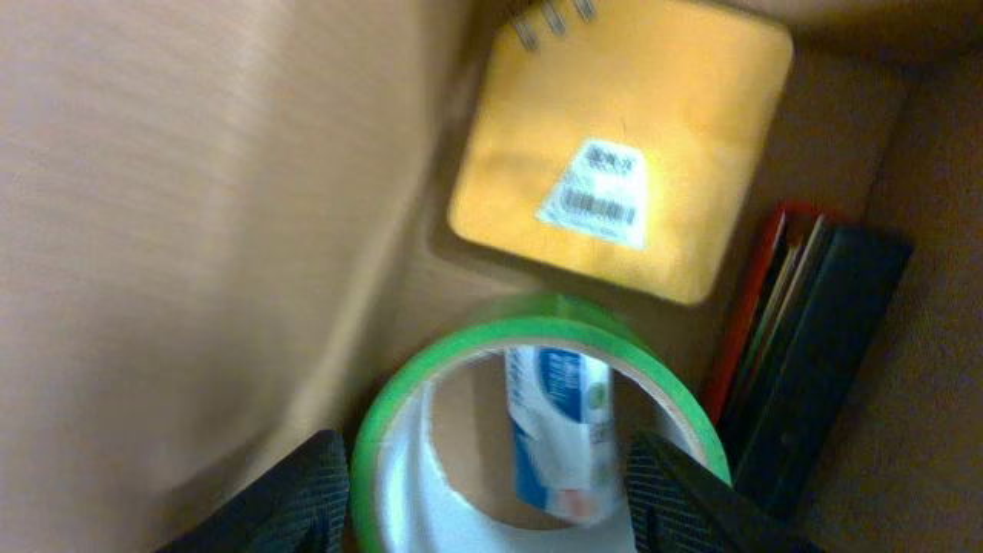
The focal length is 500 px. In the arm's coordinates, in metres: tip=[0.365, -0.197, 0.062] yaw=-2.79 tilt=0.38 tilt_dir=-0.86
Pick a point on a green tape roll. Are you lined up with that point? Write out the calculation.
Green tape roll: at (541, 320)
Where the gripper would land: (512, 380)
Gap right in the picture ≈ 0.008 m
Gap up in the picture ≈ 0.023 m
Picture right, in the arm's axes = (cos(yaw), sin(yaw)) = (cos(-2.79), sin(-2.79)) = (-0.939, -0.344)
Picture up, in the arm's axes = (-sin(yaw), cos(yaw)) = (0.344, -0.939)
Move = gap right · picture right + gap up · picture up = 0.008 · (-0.939, -0.344) + 0.023 · (0.344, -0.939) = (0.000, -0.024) m
Target = tip + move = (0.365, -0.197) + (0.000, -0.024) = (0.365, -0.221) m
Length of the move = √(0.000² + (-0.024)²) = 0.024 m
Lined up (within 0.02 m)? 0.024 ≥ 0.02, so no
